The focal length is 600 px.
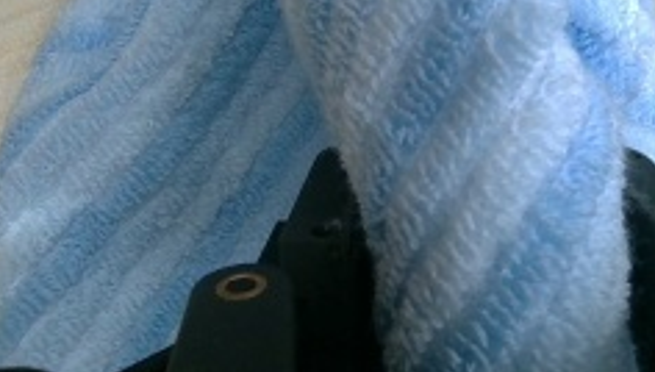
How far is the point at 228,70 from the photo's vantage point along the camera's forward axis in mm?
106

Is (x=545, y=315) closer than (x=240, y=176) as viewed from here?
Yes

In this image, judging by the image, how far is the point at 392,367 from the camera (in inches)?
2.97

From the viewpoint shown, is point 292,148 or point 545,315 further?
point 292,148

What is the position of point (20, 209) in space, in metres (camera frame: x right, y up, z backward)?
(-0.045, -0.003, -0.099)

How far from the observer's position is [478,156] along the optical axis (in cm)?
7.3

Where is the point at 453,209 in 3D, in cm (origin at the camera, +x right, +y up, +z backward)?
(1.6, -0.3, -7.3)

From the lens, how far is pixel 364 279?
0.257 ft

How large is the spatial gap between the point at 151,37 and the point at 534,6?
64 millimetres

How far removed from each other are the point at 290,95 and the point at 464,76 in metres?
0.037

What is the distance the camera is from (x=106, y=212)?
0.098m

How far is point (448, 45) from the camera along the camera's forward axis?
7.7 cm

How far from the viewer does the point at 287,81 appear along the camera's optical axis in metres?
0.105

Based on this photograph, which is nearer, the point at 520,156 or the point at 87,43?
the point at 520,156

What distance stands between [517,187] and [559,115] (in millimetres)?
11

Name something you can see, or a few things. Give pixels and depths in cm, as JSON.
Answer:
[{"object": "towel", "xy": [462, 95], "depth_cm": 7.5}]

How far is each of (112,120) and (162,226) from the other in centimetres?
1.8

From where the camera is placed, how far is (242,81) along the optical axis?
0.106 metres
